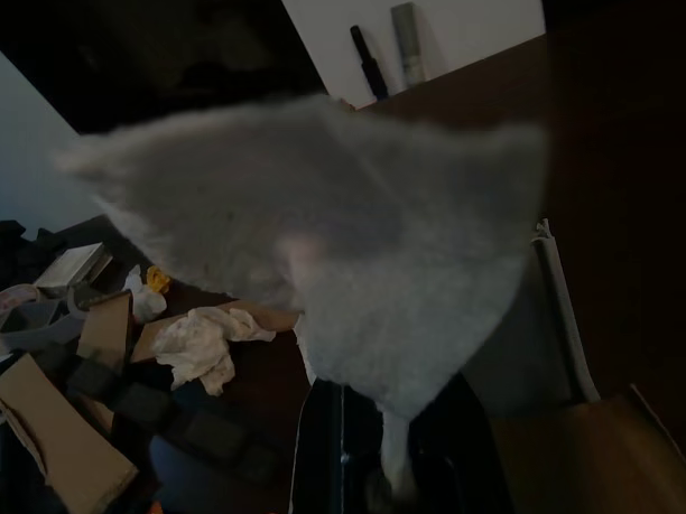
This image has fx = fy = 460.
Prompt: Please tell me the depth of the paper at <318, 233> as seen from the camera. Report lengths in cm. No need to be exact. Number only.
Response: 6

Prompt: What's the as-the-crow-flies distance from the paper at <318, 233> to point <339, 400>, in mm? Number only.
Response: 25

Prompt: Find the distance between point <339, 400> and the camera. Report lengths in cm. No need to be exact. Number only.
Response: 7

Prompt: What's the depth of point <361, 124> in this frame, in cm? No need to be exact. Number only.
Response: 6

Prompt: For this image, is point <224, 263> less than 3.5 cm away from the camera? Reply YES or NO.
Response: NO.

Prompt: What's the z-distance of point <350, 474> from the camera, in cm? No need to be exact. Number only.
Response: 6

